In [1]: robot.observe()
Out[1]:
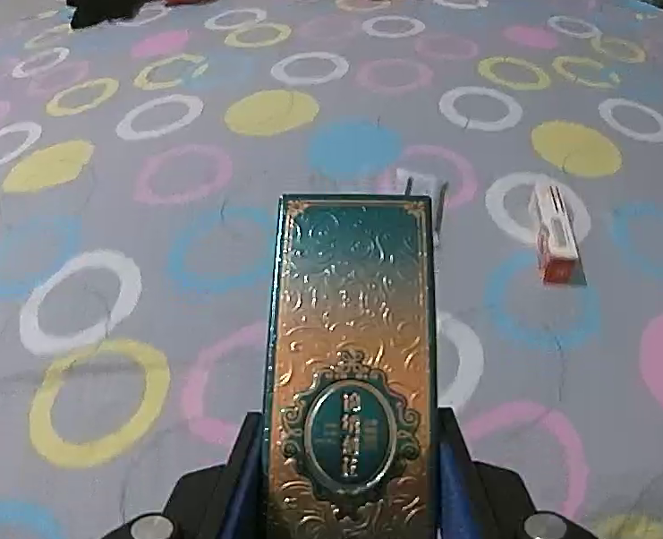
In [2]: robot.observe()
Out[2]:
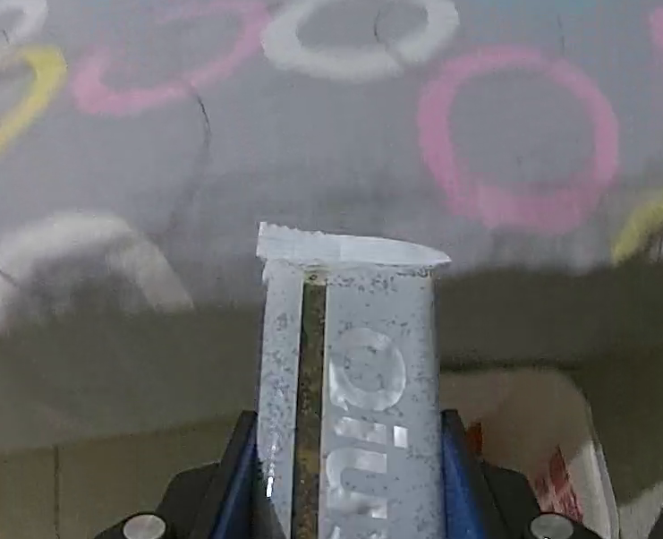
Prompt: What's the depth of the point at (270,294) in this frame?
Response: 12.8 centimeters.

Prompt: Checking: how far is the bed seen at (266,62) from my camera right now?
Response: 25.3 centimeters.

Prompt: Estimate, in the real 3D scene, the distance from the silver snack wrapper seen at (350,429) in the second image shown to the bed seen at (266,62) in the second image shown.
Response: 20.1 centimeters.

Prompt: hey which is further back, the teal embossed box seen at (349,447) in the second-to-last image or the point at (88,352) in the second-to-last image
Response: The point at (88,352) in the second-to-last image.

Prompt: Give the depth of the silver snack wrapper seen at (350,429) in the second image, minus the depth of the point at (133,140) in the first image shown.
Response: -48.6 centimeters.

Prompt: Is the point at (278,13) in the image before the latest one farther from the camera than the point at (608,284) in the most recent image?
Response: Yep.

